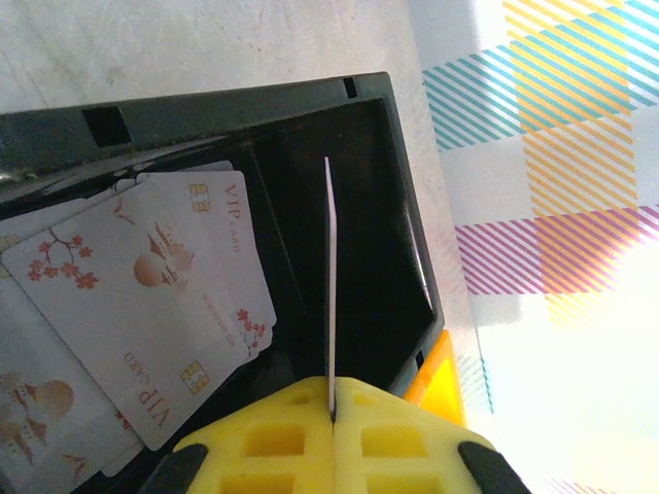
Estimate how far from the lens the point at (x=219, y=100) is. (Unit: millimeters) The point at (x=219, y=100) sits about 94 millimeters away.
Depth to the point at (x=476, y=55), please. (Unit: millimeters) About 396 millimeters from the camera.
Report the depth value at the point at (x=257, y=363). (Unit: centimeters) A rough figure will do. Its depth is about 19 centimeters.
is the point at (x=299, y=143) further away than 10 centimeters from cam Yes
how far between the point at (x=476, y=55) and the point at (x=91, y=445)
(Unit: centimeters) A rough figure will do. 43 centimeters
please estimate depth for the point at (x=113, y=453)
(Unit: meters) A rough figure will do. 0.14 meters or so.
